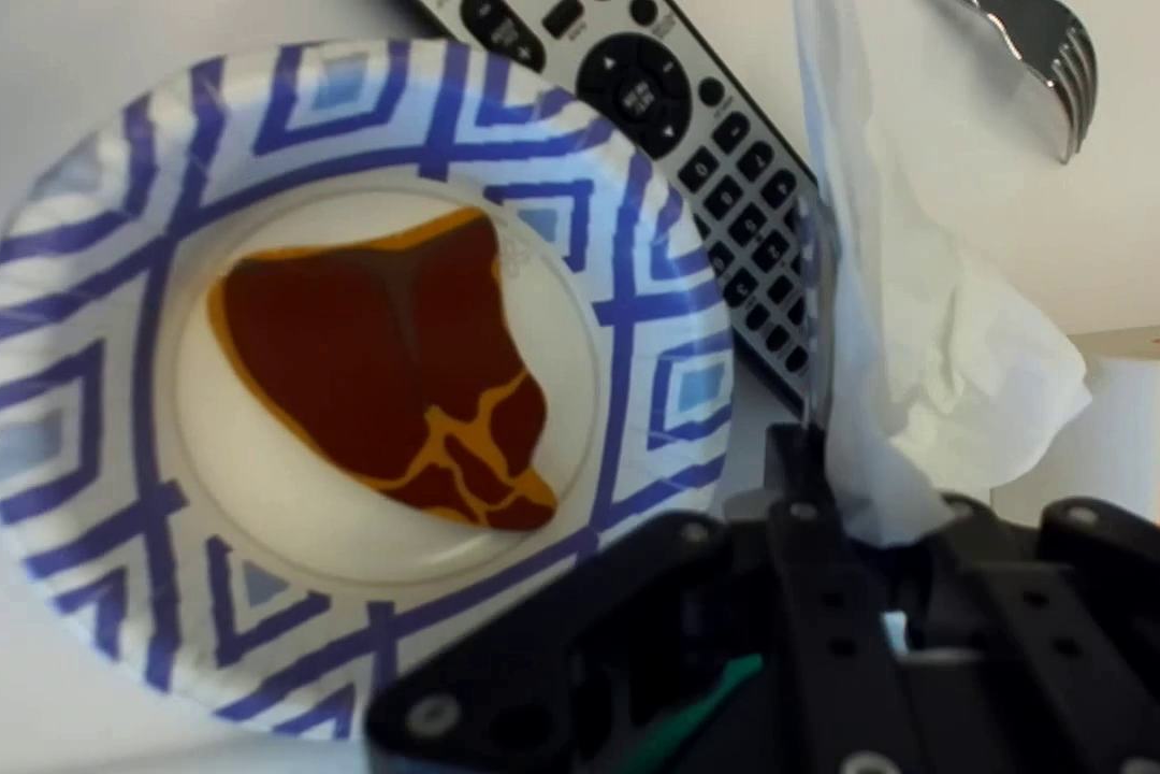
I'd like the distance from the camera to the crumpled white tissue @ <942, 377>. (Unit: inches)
About 6.0 in.

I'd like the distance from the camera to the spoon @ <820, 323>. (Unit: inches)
About 6.1 in.

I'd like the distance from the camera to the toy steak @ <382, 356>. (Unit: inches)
About 7.6 in.

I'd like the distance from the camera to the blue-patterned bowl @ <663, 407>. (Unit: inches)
About 8.2 in.

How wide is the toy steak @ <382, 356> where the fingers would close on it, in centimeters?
About 6.0 cm.

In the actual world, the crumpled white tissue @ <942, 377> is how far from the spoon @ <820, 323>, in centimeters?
About 2.6 cm.

